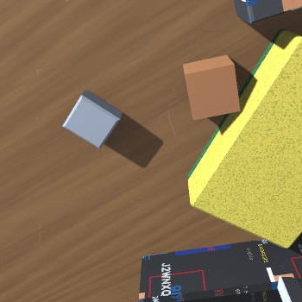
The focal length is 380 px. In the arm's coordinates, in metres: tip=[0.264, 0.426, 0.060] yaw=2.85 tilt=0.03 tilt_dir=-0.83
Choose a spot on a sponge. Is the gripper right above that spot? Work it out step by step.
Sponge: pixel (291, 140)
Where the gripper would land: (146, 135)
Gap right in the picture ≈ 0.082 m
Gap up in the picture ≈ 0.012 m
Picture right, in the arm's axes = (cos(yaw), sin(yaw)) = (cos(2.85), sin(2.85)) = (-0.958, 0.287)
Picture up, in the arm's axes = (-sin(yaw), cos(yaw)) = (-0.287, -0.958)
Move = gap right × picture right + gap up × picture up = 0.082 × (-0.958, 0.287) + 0.012 × (-0.287, -0.958) = (-0.082, 0.012) m
New position = tip + move = (0.264, 0.426) + (-0.082, 0.012) = (0.182, 0.438) m
Length of the move = √((-0.082)² + 0.012²) = 0.083 m
Lined up (within 0.02 m)? 0.083 ≥ 0.02, so no
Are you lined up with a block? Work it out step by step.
Block: pixel (92, 119)
Where the gripper would land: (146, 135)
Gap right in the picture ≈ -0.032 m
Gap up in the picture ≈ 0.016 m
Picture right, in the arm's axes = (cos(yaw), sin(yaw)) = (cos(2.85), sin(2.85)) = (-0.958, 0.287)
Picture up, in the arm's axes = (-sin(yaw), cos(yaw)) = (-0.287, -0.958)
Move = gap right × picture right + gap up × picture up = -0.032 × (-0.958, 0.287) + 0.016 × (-0.287, -0.958) = (0.026, -0.025) m
New position = tip + move = (0.264, 0.426) + (0.026, -0.025) = (0.290, 0.401) m
Length of the move = √(0.026² + (-0.025)²) = 0.036 m
Lined up (within 0.02 m)? 0.036 ≥ 0.02, so no
